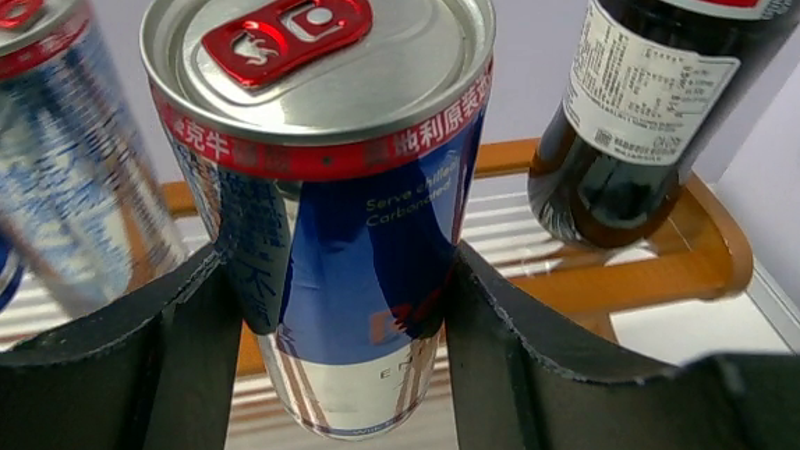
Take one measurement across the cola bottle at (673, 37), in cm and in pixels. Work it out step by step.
Real size ≈ 5.9 cm
Opposite edges: (587, 6), (761, 69)
Size in the image = √((761 − 587)² + (69 − 6)²) = 185 px
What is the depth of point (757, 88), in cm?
57.4
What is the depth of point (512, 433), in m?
0.073
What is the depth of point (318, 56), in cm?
7.3
